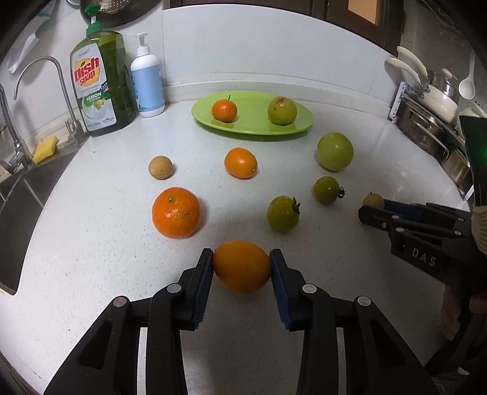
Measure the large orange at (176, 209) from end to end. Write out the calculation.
Actual size ≈ 4.0 cm
Opposite edges: (176, 187), (176, 238)
Size in pixels = 238 − 187 = 51 px
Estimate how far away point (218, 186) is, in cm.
19.4
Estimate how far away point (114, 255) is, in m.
0.134
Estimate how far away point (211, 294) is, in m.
0.123
